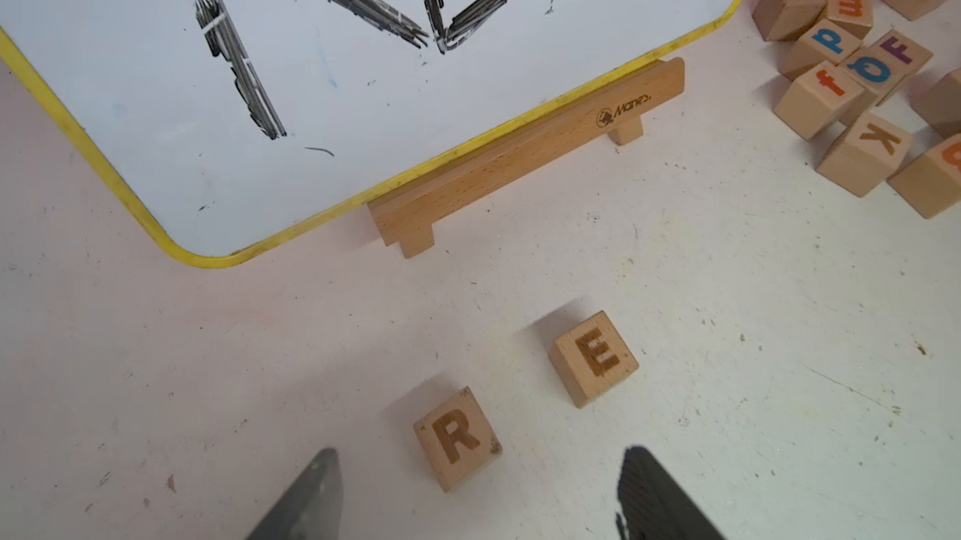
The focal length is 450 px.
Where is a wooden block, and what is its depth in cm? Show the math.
Position in the image: (453, 432)
Opposite edges: (426, 457), (488, 422)
Span in pixels = sqrt((488 - 426)^2 + (457 - 422)^2) = 71 px
Real span ≈ 3.0 cm
Depth = focal length * real span / span in pixels = 450 * 3.0 / 71 = 19.0 cm
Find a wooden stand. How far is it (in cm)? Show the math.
Position in the image: (458, 184)
Opposite edges: (381, 234), (683, 83)
Span in pixels = sqrt((683 - 381)^2 + (234 - 83)^2) = 338 px
Real span ≈ 18.5 cm
Depth = focal length * real span / span in pixels = 450 * 18.5 / 338 = 24.6 cm
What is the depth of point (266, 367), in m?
0.24
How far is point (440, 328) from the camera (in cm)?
24.8
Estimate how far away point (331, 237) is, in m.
0.28
